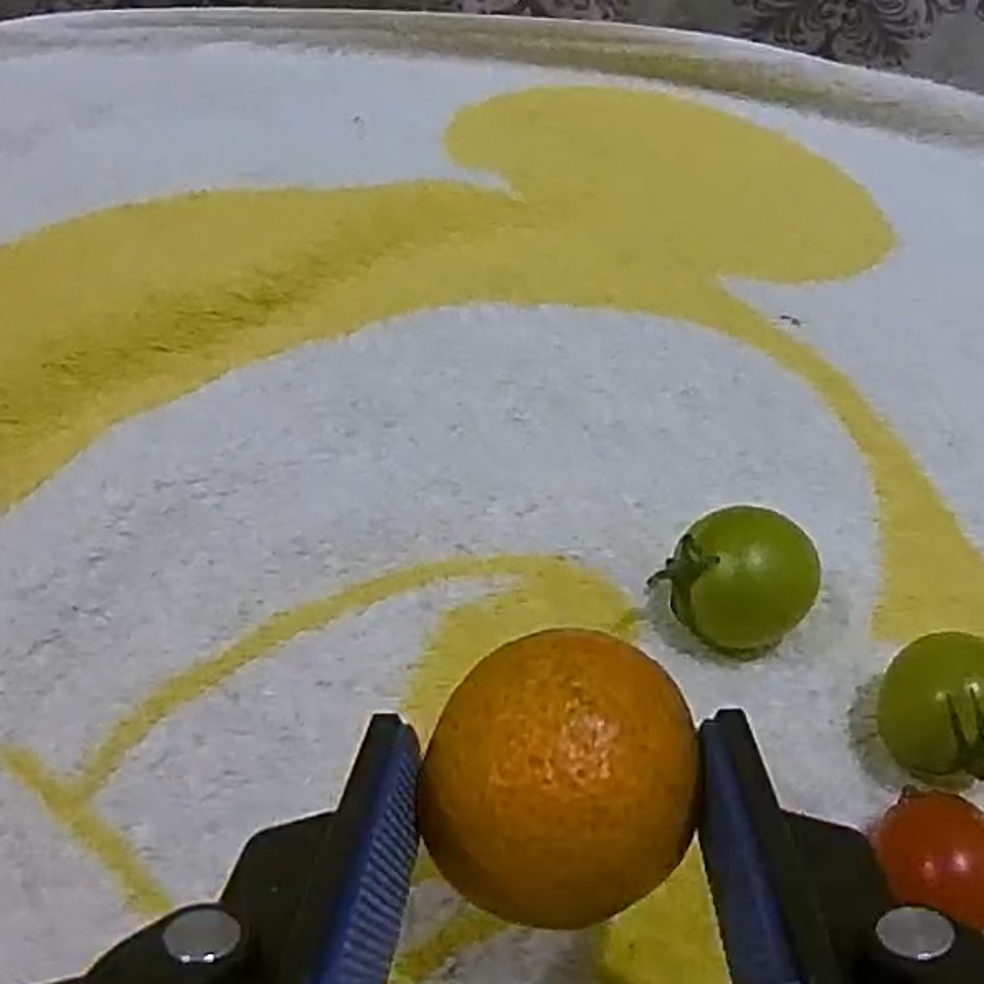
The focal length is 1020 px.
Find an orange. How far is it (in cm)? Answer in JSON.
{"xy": [563, 752], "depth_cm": 10.9}
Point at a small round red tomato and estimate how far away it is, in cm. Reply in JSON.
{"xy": [940, 849], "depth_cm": 15.2}
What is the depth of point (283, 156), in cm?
29.3
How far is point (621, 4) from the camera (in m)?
0.455
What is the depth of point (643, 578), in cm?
20.9
